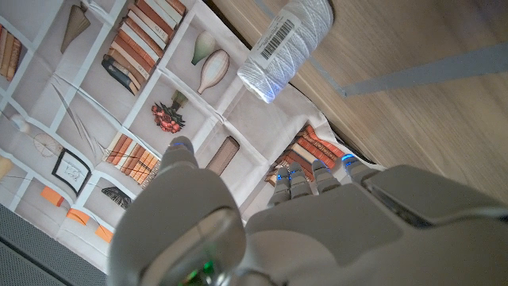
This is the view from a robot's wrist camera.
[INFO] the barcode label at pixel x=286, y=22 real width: 21 mm
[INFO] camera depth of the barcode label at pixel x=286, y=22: 164 mm
